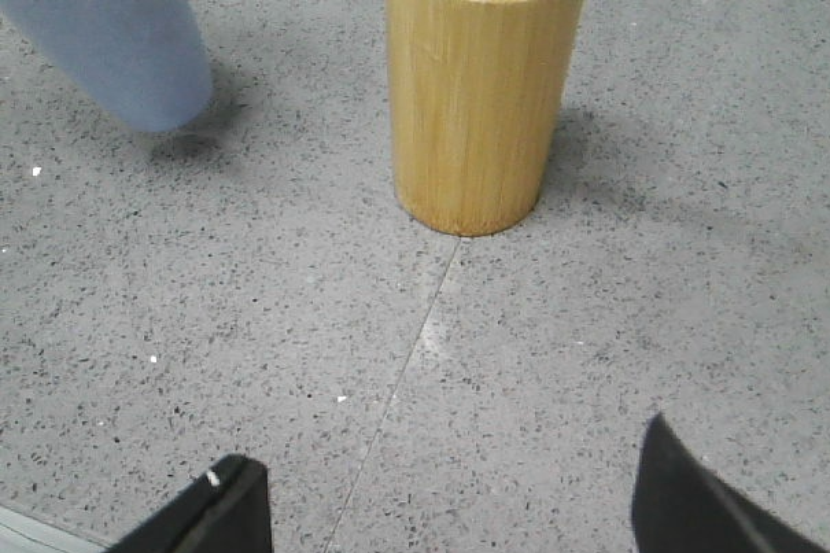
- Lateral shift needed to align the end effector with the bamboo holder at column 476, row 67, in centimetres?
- Right: 1.2 centimetres.
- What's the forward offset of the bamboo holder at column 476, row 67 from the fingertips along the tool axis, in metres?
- Roughly 0.184 metres.
